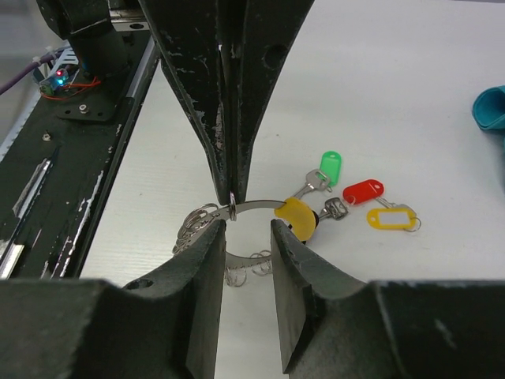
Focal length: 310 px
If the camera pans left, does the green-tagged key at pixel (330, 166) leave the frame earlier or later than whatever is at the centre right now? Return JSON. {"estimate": "earlier"}
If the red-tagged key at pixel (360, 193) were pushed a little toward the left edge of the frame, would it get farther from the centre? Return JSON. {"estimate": "no"}
